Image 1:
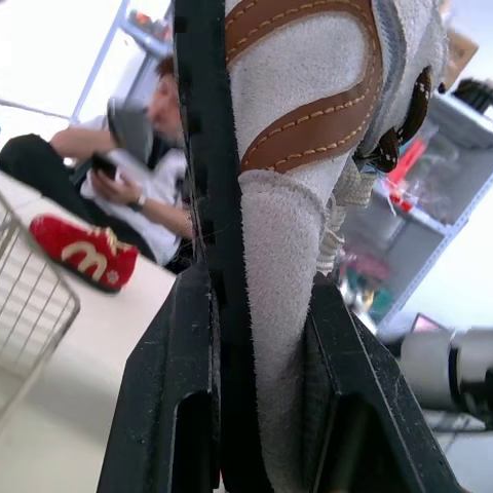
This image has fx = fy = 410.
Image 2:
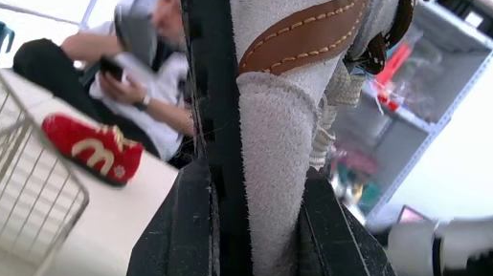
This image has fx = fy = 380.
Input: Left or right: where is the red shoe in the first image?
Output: Left.
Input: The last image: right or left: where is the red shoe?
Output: Left.
